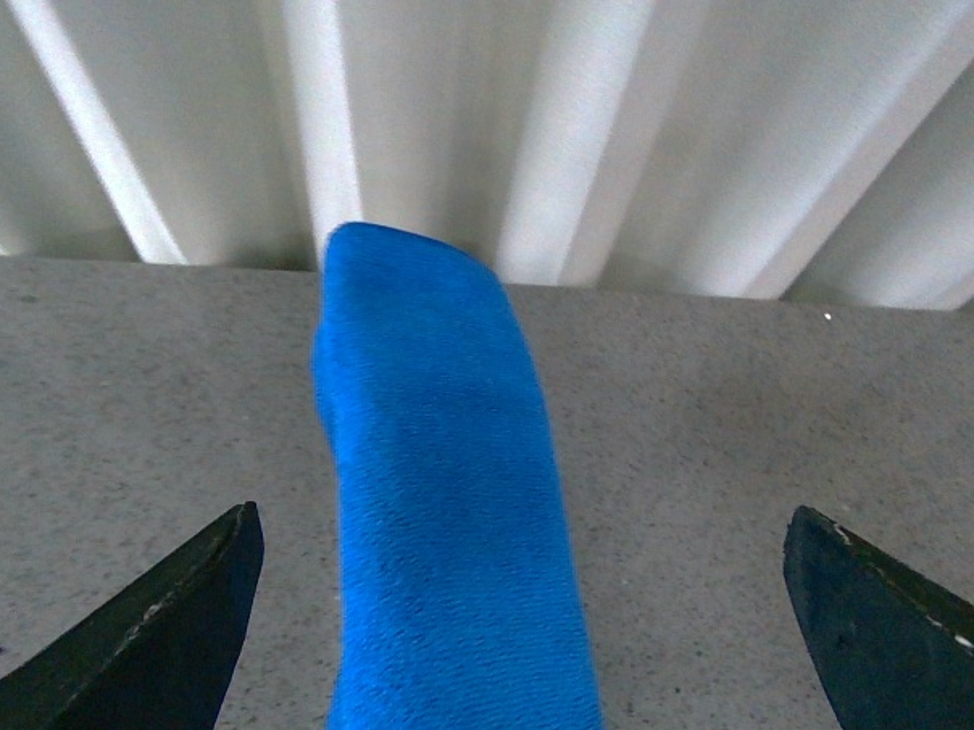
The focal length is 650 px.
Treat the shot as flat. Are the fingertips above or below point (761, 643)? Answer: above
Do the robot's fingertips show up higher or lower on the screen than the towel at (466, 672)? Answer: higher
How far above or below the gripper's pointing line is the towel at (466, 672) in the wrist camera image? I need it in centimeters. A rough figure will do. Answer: 13 cm down
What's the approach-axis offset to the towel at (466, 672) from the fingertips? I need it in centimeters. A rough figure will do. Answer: 7 cm
